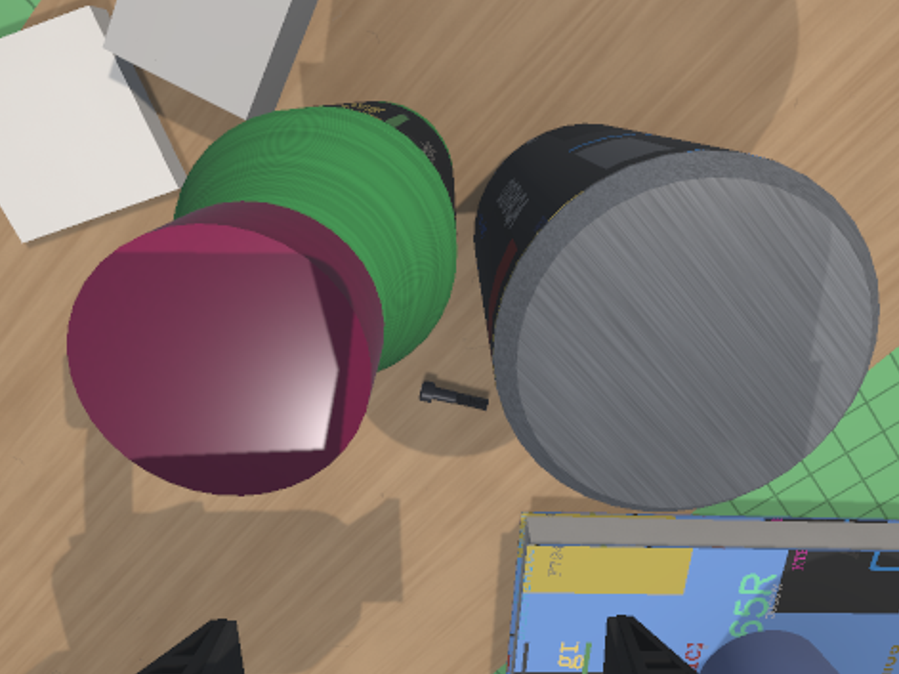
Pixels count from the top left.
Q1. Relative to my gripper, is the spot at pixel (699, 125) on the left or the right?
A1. right

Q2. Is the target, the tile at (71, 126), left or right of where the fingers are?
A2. left

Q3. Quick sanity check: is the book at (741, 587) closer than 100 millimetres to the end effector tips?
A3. no

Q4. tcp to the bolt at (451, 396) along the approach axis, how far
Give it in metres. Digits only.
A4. 0.120

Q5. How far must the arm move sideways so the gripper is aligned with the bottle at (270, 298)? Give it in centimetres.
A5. 1.0 to the left

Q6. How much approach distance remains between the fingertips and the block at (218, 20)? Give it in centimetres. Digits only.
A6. 9.2

